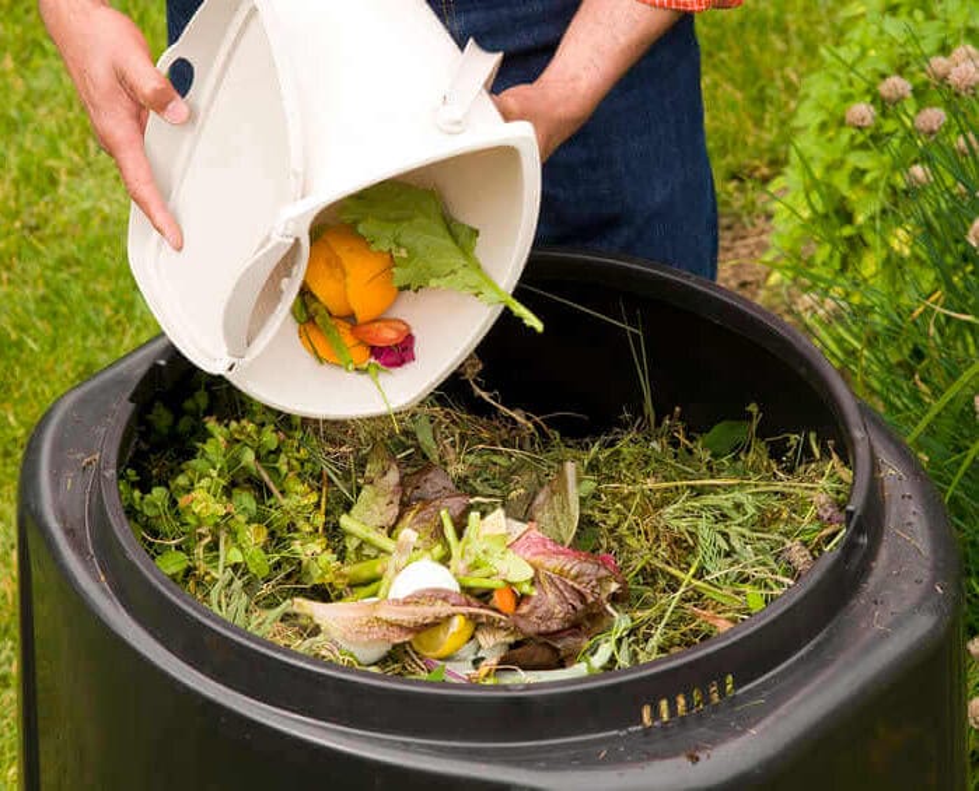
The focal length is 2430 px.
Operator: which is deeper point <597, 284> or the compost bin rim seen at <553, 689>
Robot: point <597, 284>
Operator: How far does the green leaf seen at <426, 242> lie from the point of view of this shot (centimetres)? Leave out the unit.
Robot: 182.4
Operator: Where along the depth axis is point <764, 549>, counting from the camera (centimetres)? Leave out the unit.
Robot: 192.9
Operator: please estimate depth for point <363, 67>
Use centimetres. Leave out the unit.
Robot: 174.7
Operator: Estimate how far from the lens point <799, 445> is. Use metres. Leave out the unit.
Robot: 1.998
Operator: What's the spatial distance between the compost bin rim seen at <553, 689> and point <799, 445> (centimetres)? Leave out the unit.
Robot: 47.5
